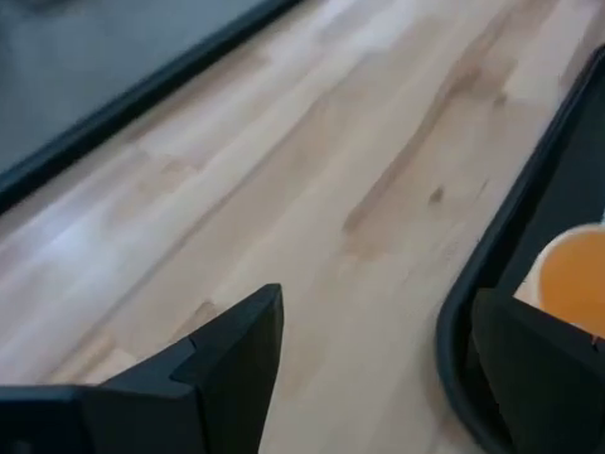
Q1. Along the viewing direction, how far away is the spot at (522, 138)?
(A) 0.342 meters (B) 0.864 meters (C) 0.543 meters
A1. A

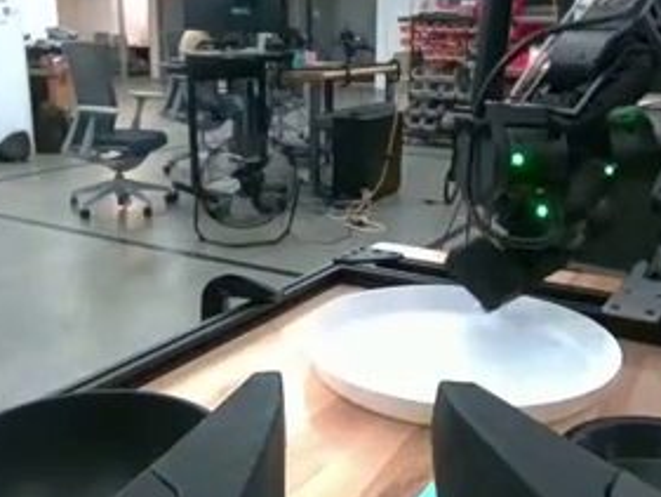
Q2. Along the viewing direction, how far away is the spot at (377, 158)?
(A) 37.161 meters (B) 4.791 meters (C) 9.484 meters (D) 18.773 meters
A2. B

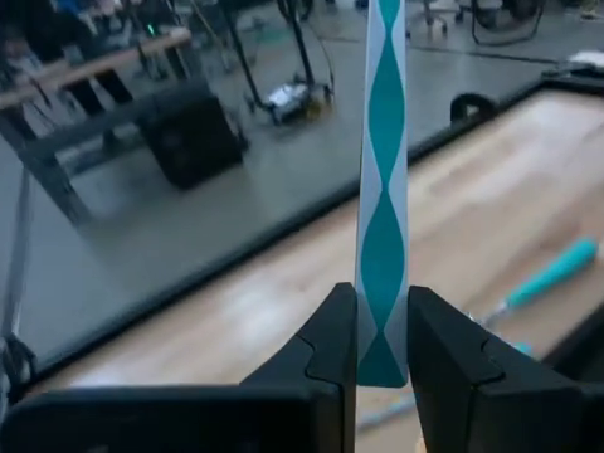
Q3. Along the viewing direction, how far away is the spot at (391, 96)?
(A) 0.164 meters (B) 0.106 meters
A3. B

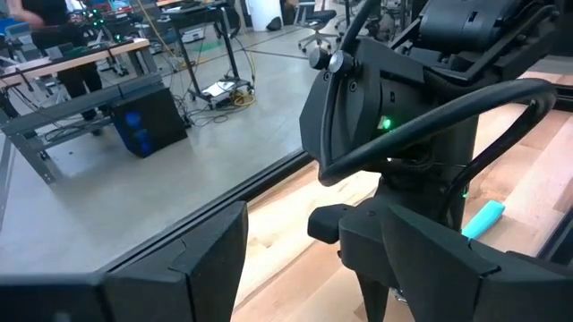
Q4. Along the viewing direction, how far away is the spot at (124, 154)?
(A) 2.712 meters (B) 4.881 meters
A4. A

